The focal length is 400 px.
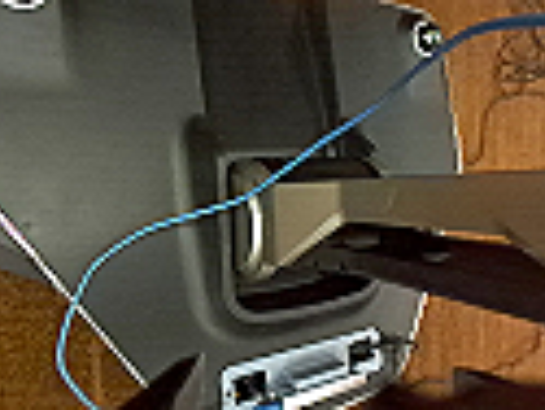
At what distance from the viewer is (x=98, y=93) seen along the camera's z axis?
0.391 metres

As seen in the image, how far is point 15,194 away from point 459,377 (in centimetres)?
37.4

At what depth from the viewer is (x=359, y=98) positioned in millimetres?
554

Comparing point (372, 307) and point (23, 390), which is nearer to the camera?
point (372, 307)

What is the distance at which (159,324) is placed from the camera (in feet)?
1.293

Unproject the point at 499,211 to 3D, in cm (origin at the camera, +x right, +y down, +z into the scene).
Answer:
(10.5, 0.3, 18.7)

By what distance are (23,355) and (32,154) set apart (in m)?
0.426

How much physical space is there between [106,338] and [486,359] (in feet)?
3.828

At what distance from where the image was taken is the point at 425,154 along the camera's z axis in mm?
609

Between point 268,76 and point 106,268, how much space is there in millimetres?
315

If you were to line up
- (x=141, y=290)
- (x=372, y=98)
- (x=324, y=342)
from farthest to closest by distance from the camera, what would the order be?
(x=372, y=98)
(x=324, y=342)
(x=141, y=290)

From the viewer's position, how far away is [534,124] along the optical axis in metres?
1.198

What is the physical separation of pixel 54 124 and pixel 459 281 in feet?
1.201

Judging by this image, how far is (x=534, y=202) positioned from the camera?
172mm

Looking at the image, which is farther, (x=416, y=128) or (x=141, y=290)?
(x=416, y=128)

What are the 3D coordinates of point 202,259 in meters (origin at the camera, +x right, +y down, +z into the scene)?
(-0.073, 0.057, 0.409)

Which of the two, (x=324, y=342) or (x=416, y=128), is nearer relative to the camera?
(x=324, y=342)

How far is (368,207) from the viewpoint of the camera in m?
0.270

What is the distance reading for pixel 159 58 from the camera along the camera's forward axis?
422 millimetres

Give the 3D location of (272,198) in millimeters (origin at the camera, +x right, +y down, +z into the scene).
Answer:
(0, -6, 351)

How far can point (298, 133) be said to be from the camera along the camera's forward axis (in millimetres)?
534

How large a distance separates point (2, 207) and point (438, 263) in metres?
0.360

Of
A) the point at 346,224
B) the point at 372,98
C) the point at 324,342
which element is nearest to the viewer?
the point at 346,224
